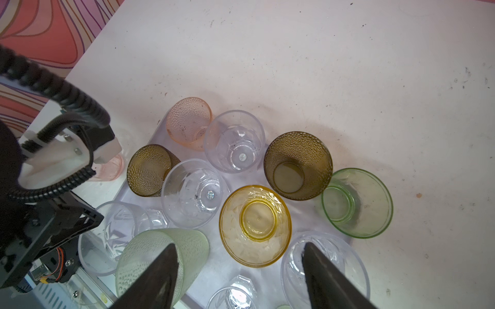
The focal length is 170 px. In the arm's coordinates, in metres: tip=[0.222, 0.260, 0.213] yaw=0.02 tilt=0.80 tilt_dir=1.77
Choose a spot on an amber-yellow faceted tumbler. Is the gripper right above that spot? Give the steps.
Amber-yellow faceted tumbler: pixel (256, 224)
Spot straight below the gripper: (257, 227)
Gap right in the picture: about -0.002 m
Gap up in the picture: about 0.004 m
Picture right, in the arm's axes = (cos(yaw), sin(yaw)) = (cos(0.02), sin(0.02)) = (1.000, 0.020)
Picture up, in the arm's axes = (-sin(yaw), cos(yaw)) = (-0.020, 1.000)
Move = gap right * picture right + gap up * picture up = -0.002 * (1.000, 0.020) + 0.004 * (-0.020, 1.000) = (-0.002, 0.004) m
Target = tip + move = (0.222, 0.260) + (-0.002, 0.004) = (0.220, 0.264) m
Length of the move = sqrt((-0.002)^2 + 0.004^2) = 0.004 m
Lined up (within 0.02 m)? 0.004 < 0.02, so yes
